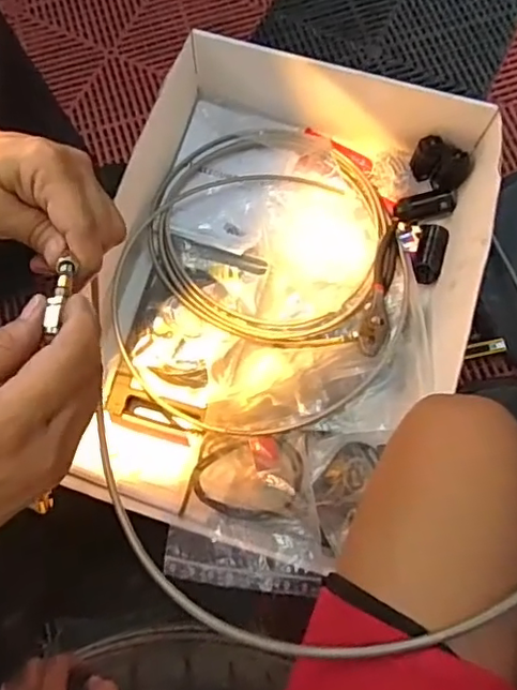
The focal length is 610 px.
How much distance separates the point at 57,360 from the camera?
0.279 meters

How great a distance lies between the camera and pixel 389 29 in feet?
3.303

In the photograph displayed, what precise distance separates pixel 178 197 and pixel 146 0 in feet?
1.345

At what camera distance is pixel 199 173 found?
919 mm

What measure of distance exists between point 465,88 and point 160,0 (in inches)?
21.55

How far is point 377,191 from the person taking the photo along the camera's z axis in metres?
0.912

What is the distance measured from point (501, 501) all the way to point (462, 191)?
1.783 feet

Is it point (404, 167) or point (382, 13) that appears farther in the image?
point (382, 13)

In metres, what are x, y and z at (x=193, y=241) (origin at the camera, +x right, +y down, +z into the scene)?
(-0.095, -0.153, 0.870)

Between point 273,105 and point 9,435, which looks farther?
point 273,105

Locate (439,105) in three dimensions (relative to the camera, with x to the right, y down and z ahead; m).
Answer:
(0.249, -0.334, 0.825)

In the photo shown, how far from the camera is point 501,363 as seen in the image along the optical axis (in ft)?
2.853

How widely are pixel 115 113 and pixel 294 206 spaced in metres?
0.337

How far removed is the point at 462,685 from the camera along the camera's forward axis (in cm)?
43.7

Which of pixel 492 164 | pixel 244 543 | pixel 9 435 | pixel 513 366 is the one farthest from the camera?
pixel 513 366

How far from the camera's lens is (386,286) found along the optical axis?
2.874ft

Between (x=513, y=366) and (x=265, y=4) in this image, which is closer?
(x=513, y=366)

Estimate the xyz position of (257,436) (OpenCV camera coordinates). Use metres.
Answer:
(-0.003, 0.112, 0.801)

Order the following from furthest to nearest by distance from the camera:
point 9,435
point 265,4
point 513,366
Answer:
point 265,4
point 513,366
point 9,435

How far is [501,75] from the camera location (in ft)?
3.221

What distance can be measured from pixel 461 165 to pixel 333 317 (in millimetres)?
286

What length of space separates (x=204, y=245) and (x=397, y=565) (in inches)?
21.10

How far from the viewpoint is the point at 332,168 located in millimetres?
918
